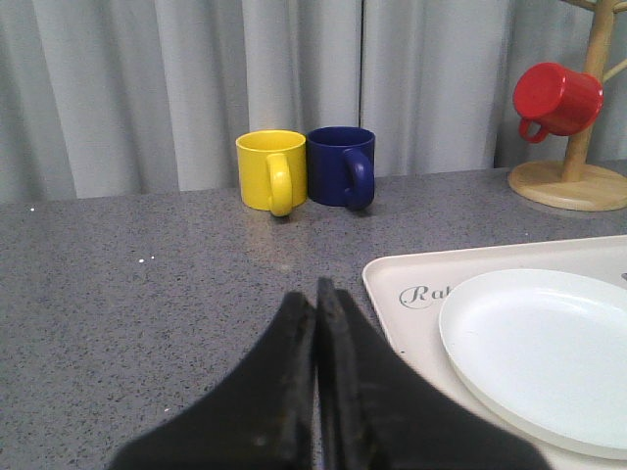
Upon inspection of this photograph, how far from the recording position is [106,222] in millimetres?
589

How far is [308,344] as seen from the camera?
9.7 cm

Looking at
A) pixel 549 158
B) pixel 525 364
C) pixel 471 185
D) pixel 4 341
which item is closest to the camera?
pixel 525 364

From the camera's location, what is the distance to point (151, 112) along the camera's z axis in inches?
25.96

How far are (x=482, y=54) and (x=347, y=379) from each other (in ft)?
2.097

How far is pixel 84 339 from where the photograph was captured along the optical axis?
1.293 feet

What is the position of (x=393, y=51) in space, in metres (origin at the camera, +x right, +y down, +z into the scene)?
(0.102, -0.209, 0.624)

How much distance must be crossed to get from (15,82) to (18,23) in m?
0.076

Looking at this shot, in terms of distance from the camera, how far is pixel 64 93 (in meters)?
0.595

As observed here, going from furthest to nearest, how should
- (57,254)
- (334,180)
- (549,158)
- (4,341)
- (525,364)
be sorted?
(549,158) > (334,180) > (57,254) > (4,341) > (525,364)

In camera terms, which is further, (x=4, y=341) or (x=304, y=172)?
(x=304, y=172)

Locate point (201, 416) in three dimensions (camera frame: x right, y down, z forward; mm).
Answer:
(-15, 28, 66)

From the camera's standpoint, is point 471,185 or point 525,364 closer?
point 525,364

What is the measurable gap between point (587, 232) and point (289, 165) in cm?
34.2

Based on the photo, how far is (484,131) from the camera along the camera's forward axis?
2.256 ft

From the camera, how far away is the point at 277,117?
2.130ft

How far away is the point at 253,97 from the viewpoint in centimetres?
63.5

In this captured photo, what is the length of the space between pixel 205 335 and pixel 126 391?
0.235 feet

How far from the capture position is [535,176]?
25.72 inches

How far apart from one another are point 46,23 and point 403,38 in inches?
16.88

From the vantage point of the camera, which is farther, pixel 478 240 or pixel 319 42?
pixel 319 42

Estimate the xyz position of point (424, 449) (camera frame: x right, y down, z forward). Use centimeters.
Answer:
(1.3, 2.9, 5.8)

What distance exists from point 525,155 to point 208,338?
0.559 metres
